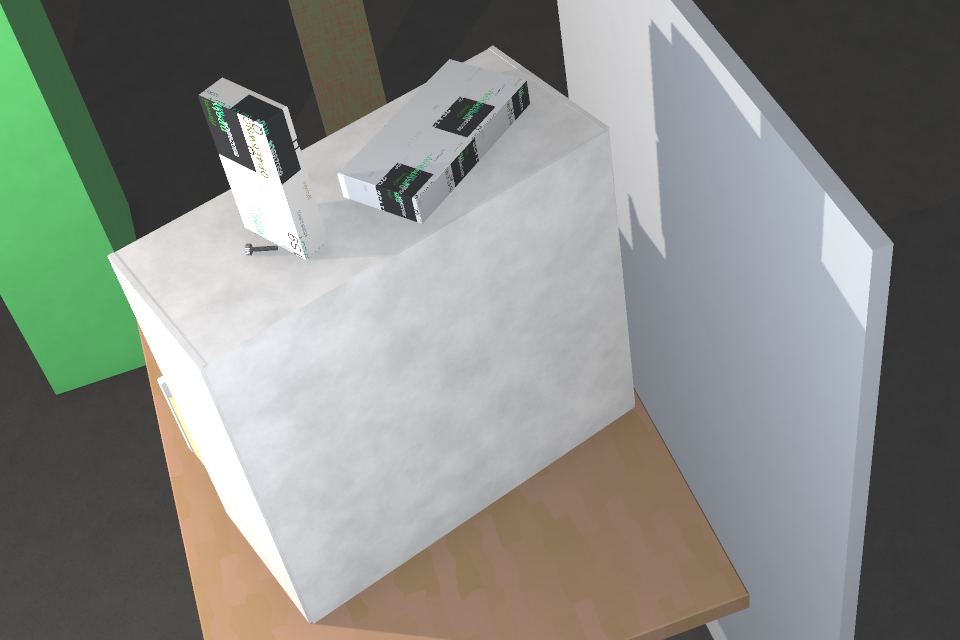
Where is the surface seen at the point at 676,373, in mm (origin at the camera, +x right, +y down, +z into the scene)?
(287, 78, 2030)

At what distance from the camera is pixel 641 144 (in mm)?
1813

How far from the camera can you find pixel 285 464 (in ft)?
4.706

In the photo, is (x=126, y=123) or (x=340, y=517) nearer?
(x=340, y=517)

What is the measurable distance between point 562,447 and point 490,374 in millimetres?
213

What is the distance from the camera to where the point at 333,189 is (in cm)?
144.5

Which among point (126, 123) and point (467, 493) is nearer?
point (467, 493)

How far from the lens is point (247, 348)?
131.2cm

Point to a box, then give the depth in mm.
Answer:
[264,166], 1303 mm

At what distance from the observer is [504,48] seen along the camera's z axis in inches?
143.79

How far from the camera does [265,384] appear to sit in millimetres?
1353

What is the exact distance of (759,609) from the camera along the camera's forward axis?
2010 mm

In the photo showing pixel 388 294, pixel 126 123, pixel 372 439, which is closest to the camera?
pixel 388 294

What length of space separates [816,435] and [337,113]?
2073 mm

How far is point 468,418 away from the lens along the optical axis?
1.576 meters

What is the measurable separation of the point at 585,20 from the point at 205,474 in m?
0.787

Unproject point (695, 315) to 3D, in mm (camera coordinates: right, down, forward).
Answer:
(284, -6, 1830)

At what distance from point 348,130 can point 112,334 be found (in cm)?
158.3
